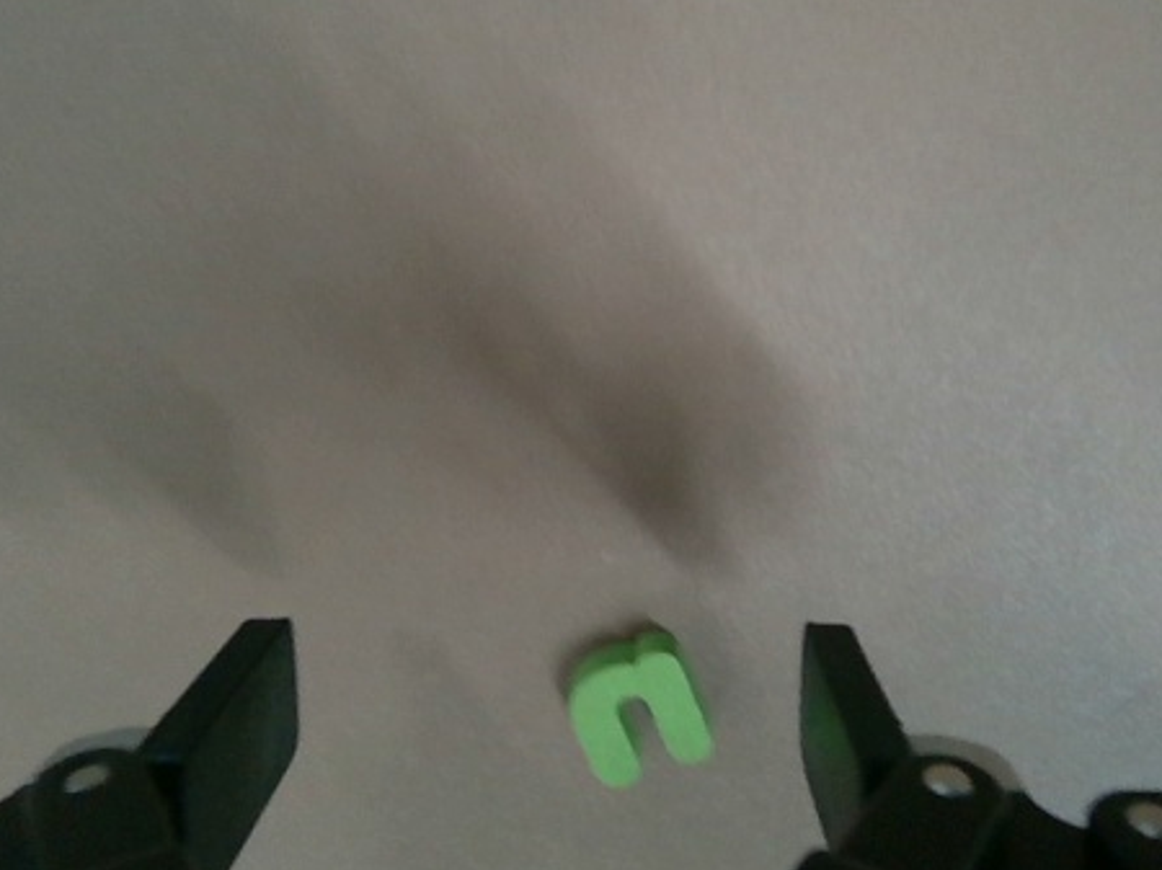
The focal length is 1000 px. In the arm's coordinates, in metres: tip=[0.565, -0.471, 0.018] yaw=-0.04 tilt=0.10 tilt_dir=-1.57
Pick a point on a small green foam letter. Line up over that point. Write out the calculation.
Small green foam letter: pixel (644, 669)
Where the gripper would land: (553, 626)
Gap right in the picture ≈ 0.016 m
Gap up in the picture ≈ -0.004 m
Picture right, in the arm's axes = (cos(yaw), sin(yaw)) = (cos(-0.04), sin(-0.04)) = (0.999, -0.040)
Picture up, in the arm's axes = (-sin(yaw), cos(yaw)) = (0.040, 0.999)
Move = gap right × picture right + gap up × picture up = 0.016 × (0.999, -0.040) + (-0.004) × (0.040, 0.999) = (0.016, -0.005) m
Goal = tip + move = (0.565, -0.471) + (0.016, -0.005) = (0.581, -0.476) m
Length of the move = √(0.016² + (-0.005)²) = 0.017 m
Lined up to begin with (within 0.02 m)? 0.017 < 0.02, so yes
